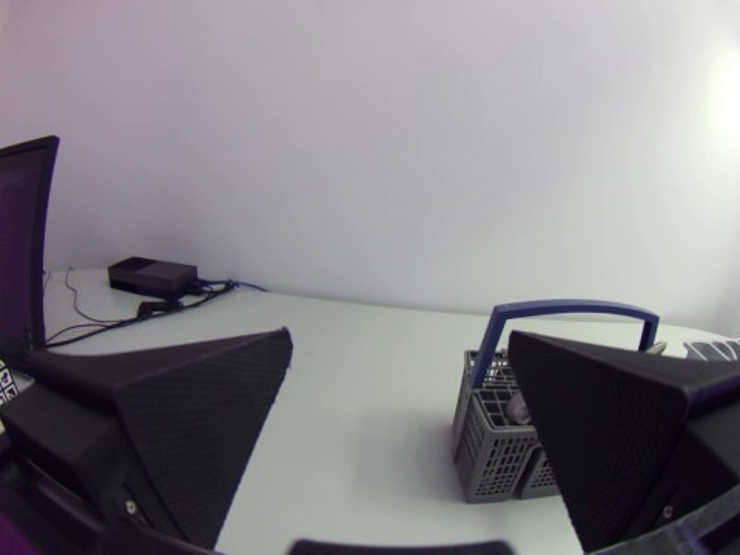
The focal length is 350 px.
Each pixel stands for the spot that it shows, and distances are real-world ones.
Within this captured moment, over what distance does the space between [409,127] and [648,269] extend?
73.0 cm

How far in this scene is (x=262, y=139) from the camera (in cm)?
73.4

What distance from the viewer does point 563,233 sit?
0.724 metres

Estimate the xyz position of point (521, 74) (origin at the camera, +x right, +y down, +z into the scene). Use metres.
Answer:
(0.325, -0.440, 0.616)

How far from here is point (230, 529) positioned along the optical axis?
257 mm

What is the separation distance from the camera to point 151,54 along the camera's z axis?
0.683 meters

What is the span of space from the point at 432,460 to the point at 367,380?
7.43 inches

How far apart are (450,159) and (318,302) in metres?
0.441

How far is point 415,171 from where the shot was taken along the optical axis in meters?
0.720

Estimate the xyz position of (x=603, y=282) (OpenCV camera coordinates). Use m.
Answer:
(0.593, 0.024, 0.750)

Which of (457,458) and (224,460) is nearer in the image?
(224,460)

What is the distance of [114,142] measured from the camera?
780 mm

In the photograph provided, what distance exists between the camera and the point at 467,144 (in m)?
0.686

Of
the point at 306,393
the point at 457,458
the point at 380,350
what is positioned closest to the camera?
the point at 457,458

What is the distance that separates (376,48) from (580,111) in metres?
0.483

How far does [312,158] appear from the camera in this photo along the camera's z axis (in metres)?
0.736

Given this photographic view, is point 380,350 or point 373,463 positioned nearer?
point 373,463

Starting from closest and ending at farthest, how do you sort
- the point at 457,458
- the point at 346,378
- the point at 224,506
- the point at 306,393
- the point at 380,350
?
1. the point at 224,506
2. the point at 457,458
3. the point at 306,393
4. the point at 346,378
5. the point at 380,350

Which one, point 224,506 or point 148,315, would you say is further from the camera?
point 148,315

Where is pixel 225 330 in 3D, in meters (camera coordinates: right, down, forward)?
(-0.283, 0.107, 0.642)

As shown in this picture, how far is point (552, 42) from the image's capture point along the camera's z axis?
0.576m

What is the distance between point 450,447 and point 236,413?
0.396 meters

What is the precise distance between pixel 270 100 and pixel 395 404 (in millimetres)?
677
